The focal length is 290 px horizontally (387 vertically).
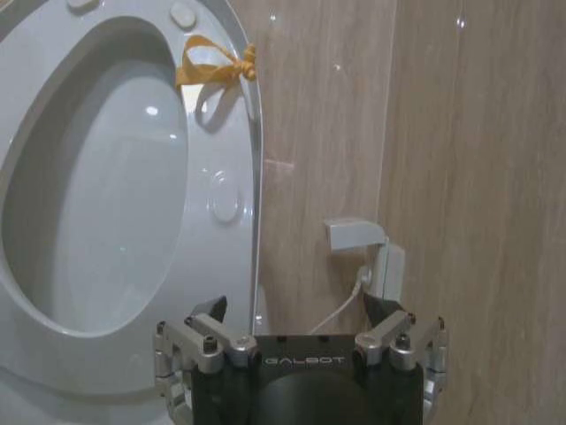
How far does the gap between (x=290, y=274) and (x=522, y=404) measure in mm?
444

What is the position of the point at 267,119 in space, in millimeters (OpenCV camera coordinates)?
(-47, -177, 678)

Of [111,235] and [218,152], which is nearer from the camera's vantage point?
[218,152]

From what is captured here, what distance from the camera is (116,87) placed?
1.333ft

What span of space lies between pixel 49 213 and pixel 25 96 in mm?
112

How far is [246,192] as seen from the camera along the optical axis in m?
0.328

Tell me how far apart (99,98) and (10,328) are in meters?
0.239

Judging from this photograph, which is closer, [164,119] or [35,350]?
[35,350]

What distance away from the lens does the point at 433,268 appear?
48.6cm

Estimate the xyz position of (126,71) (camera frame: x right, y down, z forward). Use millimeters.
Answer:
(-232, -160, 408)

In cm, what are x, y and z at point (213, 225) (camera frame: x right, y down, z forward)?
(-8.2, 0.5, 31.8)

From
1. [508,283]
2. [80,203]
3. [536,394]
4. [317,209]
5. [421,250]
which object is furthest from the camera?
[317,209]

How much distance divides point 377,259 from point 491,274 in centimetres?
25.6

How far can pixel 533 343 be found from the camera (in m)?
0.304

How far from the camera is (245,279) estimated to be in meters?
0.313

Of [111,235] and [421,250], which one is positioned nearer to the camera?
[111,235]

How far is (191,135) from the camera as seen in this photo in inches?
13.45

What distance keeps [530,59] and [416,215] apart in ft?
0.842

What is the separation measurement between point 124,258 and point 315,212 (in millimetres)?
418

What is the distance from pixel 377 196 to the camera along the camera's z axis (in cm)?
70.3

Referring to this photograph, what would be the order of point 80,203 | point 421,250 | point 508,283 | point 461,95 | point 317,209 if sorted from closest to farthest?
point 508,283 → point 80,203 → point 461,95 → point 421,250 → point 317,209

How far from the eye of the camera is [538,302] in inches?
11.95

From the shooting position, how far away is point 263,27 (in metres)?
0.675
